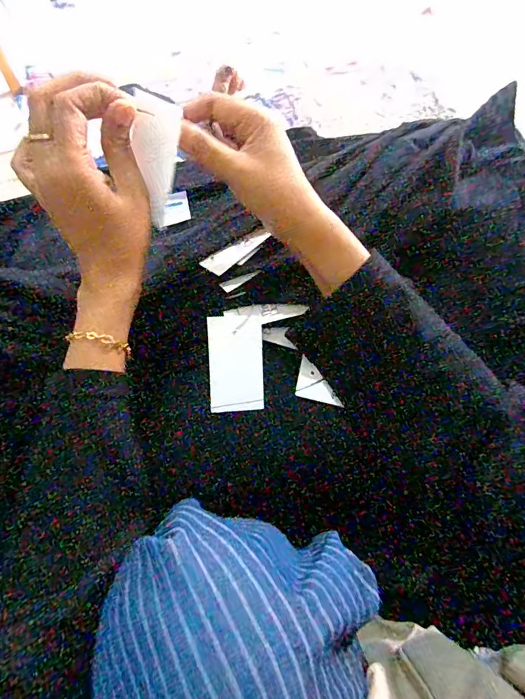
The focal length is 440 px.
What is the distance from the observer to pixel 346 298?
0.375 m

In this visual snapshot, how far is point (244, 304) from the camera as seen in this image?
1.252ft

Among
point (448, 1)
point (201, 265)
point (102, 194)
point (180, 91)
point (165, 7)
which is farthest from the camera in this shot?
point (165, 7)

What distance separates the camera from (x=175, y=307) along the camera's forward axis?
1.217 feet

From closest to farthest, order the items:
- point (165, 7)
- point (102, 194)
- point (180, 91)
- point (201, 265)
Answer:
point (102, 194) < point (201, 265) < point (180, 91) < point (165, 7)

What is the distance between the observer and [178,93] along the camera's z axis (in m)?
1.126

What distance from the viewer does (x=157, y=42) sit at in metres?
1.244

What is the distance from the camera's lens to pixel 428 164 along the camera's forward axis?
403 millimetres

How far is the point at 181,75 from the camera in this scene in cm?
118.0

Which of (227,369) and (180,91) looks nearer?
(227,369)

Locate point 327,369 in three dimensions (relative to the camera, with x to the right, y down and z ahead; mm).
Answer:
(56, 18, 381)

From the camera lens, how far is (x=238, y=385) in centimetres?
37.6

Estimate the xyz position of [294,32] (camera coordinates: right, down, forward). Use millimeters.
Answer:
(89, -879, 1220)

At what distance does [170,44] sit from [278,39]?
0.300 meters

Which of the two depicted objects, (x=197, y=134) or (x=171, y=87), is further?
(x=171, y=87)

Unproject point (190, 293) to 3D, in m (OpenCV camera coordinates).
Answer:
(-0.061, -0.047, 0.374)

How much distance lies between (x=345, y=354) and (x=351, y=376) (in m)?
0.020

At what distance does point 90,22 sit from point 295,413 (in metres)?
1.503

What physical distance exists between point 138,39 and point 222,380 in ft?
4.270

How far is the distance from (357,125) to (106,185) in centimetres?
33.6

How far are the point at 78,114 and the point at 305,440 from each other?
28.4 cm

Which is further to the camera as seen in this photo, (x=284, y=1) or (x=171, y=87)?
(x=284, y=1)

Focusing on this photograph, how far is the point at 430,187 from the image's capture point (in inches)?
15.65
